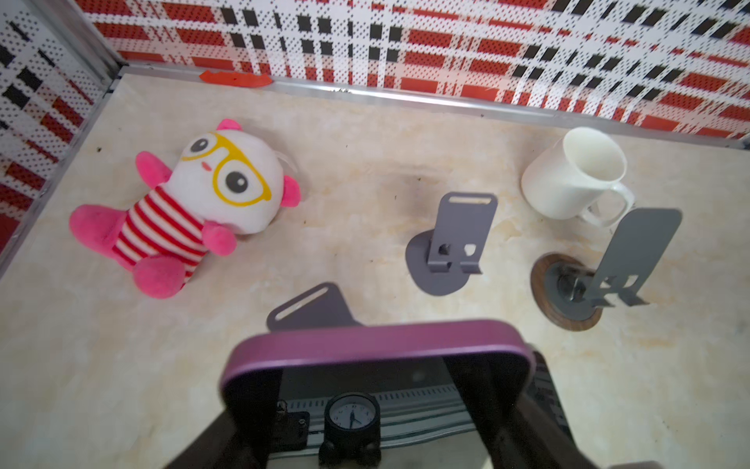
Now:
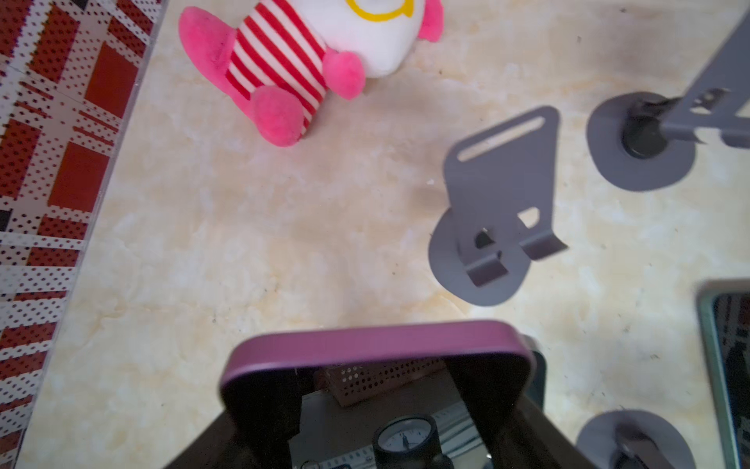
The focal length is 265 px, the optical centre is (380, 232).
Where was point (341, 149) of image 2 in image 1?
[224, 288]
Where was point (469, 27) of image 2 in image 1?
[324, 190]
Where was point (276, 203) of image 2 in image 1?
[159, 344]
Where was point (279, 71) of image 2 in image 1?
[162, 243]
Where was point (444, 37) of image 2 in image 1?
[305, 200]
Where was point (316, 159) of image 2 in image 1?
[201, 299]
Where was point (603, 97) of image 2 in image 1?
[414, 234]
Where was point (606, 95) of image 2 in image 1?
[415, 232]
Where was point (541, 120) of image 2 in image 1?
[324, 290]
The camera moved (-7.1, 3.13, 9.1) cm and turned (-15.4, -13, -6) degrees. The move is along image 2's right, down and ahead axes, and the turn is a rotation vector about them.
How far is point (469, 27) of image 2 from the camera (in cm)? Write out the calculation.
In image 1: (324, 190)
Lens distortion: small, but non-square pixels can throw off triangulation
Depth by eye ≈ 25.7 cm
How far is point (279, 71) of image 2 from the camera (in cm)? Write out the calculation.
In image 1: (162, 243)
Lens distortion: small, but non-square pixels can throw off triangulation
Depth by eye ≈ 20.3 cm
